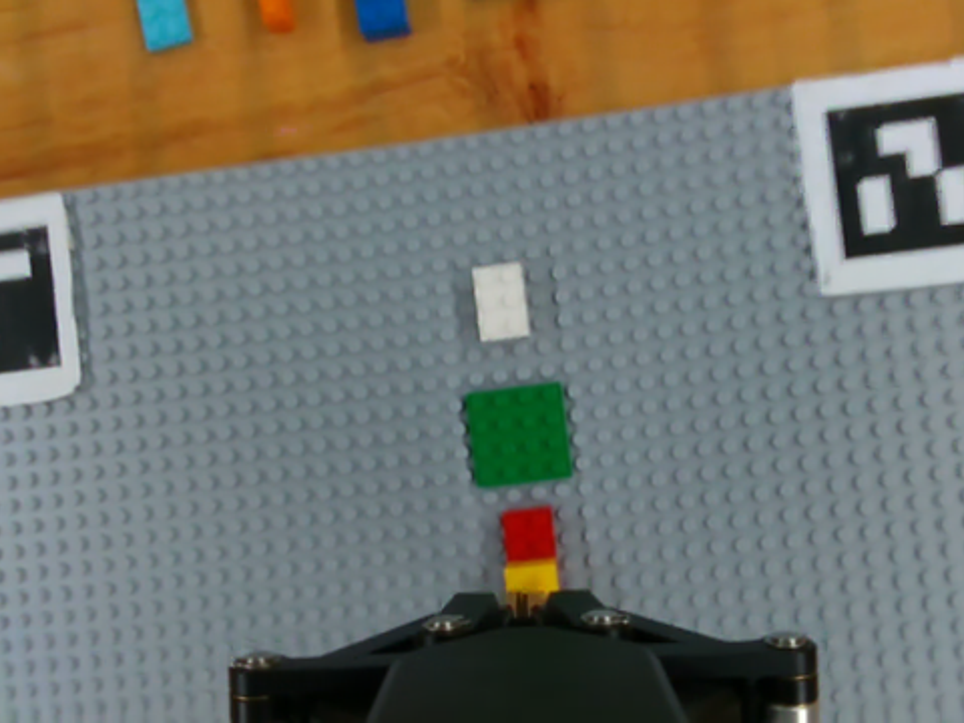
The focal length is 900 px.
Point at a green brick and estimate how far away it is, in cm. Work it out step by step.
Location: (519, 444)
Edges: (471, 441), (567, 429)
Size in the image = sqrt((567 - 471)**2 + (441 - 429)**2) = 97 px
Actual size ~ 3.2 cm
Distance from the camera = focal length * actual size / size in the image = 900 * 3.2 / 97 = 29.7 cm
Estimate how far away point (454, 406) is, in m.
0.300
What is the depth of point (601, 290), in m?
0.299
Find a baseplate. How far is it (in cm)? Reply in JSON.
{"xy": [203, 513], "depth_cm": 30.7}
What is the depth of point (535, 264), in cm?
30.2
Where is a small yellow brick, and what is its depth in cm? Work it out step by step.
Location: (529, 575)
Edges: (505, 576), (557, 576)
Size in the image = 557 - 505 = 52 px
Actual size ~ 1.6 cm
Distance from the camera = focal length * actual size / size in the image = 900 * 1.6 / 52 = 27.7 cm
